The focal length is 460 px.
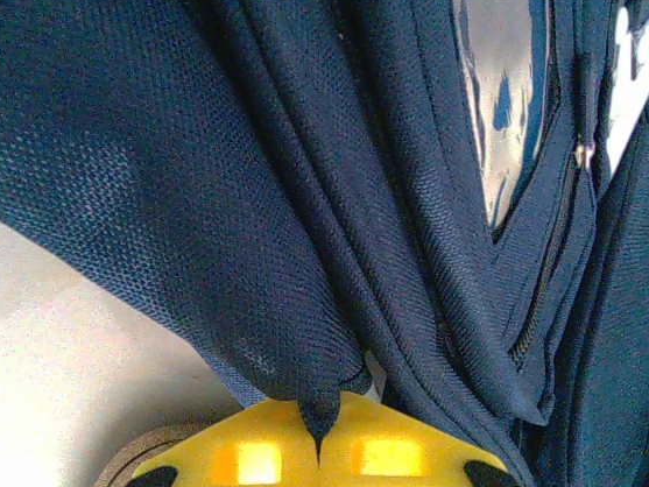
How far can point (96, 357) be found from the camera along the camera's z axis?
0.15 m

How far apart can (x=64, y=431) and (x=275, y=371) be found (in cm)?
11.7

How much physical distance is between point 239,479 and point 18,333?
4.16 inches

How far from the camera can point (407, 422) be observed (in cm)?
7.7

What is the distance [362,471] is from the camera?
71 mm

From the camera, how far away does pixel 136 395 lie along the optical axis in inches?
6.54

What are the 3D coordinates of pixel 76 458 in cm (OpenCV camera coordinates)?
(-8.7, 7.6, 15.7)

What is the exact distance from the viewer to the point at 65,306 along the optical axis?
146mm

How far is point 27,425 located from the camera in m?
0.15

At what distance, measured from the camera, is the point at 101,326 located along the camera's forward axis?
0.506 feet

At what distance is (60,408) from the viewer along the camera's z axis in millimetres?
151

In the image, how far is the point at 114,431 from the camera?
16.4 cm

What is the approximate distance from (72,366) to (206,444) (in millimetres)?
106

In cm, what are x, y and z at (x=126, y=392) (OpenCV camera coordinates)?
(-7.2, 5.4, 16.4)

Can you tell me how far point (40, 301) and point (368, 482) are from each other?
0.413 ft

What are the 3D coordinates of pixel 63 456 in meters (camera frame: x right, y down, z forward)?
(-0.090, 0.074, 0.155)
